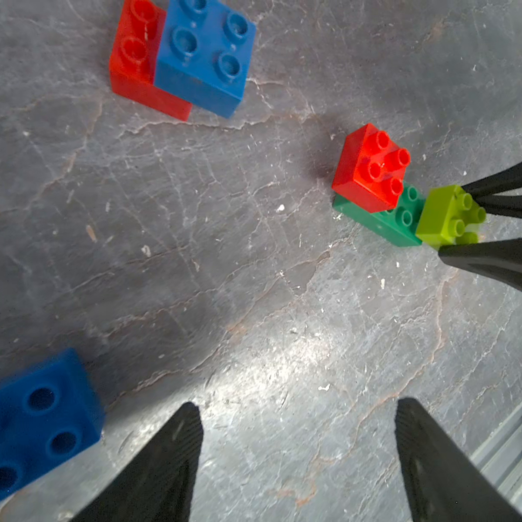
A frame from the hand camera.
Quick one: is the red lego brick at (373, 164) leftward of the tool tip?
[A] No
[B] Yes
A
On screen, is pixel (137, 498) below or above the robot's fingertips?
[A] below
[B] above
A
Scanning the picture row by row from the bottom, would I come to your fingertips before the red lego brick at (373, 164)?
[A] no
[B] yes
B
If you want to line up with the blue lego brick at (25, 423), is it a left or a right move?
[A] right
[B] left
B
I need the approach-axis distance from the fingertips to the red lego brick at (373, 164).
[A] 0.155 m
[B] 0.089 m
B
